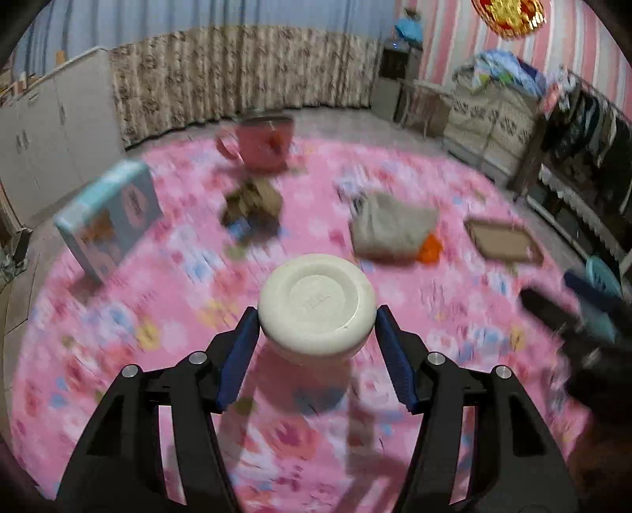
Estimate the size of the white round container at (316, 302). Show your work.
True size ≈ 5.6 cm
Edges: (258, 314), (376, 300)
Size in pixels = √((376 - 258)² + (314 - 300)²) = 119 px
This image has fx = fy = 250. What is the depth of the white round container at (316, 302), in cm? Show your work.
Depth = focal length · true size / size in pixels = 250 · 5.6 / 119 = 11.8 cm
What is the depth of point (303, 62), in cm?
191.8
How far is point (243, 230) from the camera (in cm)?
23.3
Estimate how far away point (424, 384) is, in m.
0.065
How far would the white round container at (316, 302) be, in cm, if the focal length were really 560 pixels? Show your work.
Depth = focal length · true size / size in pixels = 560 · 5.6 / 119 = 26.4 cm
